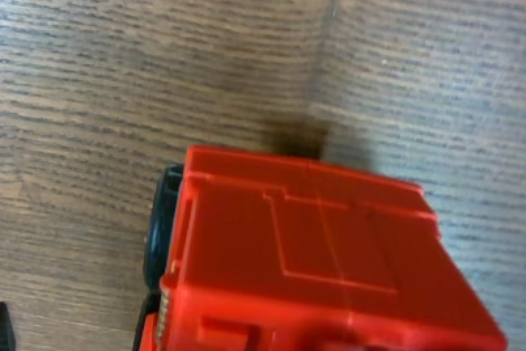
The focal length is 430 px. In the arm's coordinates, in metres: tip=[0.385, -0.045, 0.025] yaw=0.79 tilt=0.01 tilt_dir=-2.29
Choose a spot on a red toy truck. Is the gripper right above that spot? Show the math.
Red toy truck: at (306, 288)
Going straight down, the gripper lands at: (213, 233)
Offset right in the image ≈ 0.014 m
Offset up in the image ≈ 0.033 m (measured in the arm's xy plane; from this camera angle, the point appears below the landing spot)
Image right, in the arm's axes = (cos(yaw), sin(yaw)) = (cos(0.79), sin(0.79)) = (0.704, 0.710)
Image up, in the arm's axes = (-sin(yaw), cos(yaw)) = (-0.710, 0.704)
Move = offset right × image right + offset up × image up = 0.014 × (0.704, 0.710) + 0.033 × (-0.710, 0.704) = (-0.014, 0.033) m
Goal = tip + move = (0.385, -0.045) + (-0.014, 0.033) = (0.371, -0.012) m
Distance to move = √((-0.014)² + 0.033²) = 0.036 m
Lined up (within 0.02 m)? 0.036 ≥ 0.02, so no
